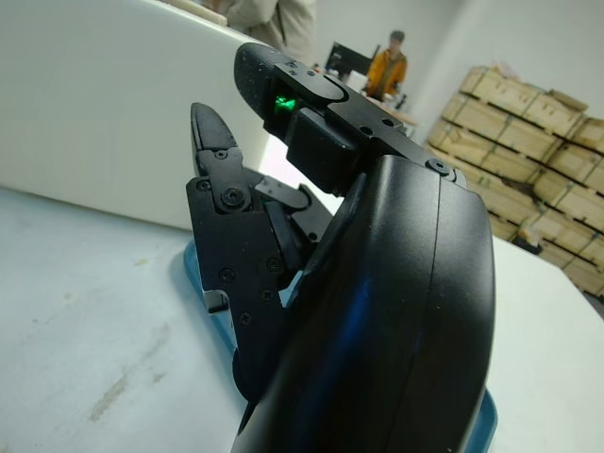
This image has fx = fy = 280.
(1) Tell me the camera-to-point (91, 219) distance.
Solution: Estimated at 9 inches.
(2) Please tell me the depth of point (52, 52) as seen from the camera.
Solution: Close to 7 inches.
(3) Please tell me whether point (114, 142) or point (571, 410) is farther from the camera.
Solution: Point (571, 410) is deeper.
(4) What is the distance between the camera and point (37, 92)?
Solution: Around 7 inches.
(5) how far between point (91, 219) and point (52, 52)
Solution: Somewhere around 5 inches.
